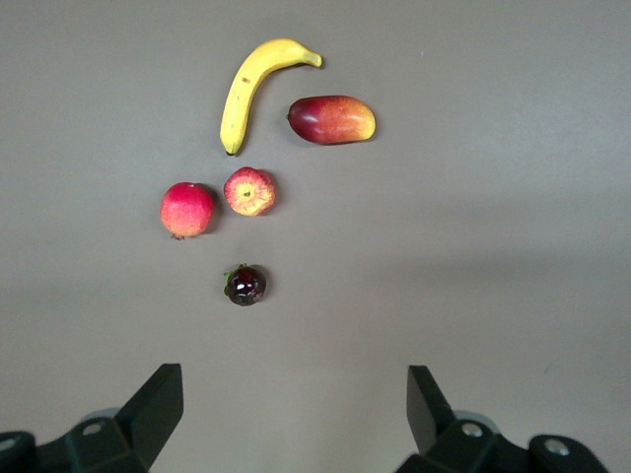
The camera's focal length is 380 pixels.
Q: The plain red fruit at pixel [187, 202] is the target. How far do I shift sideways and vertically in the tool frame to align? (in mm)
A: 175 mm to the left and 83 mm up.
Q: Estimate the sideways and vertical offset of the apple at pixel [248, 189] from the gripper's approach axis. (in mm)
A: 87 mm to the left and 101 mm up.
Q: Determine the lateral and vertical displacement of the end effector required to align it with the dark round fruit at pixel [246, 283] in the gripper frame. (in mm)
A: 97 mm to the left and 37 mm down.
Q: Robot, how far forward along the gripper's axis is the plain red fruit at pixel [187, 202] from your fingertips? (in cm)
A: 38.3 cm.
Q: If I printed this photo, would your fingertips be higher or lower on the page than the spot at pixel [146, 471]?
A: Higher.
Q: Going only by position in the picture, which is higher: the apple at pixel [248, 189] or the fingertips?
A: The apple at pixel [248, 189].
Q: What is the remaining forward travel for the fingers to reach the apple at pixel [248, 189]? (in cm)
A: 37.7 cm.
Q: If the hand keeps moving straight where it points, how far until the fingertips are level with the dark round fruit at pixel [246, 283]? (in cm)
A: 40.5 cm.
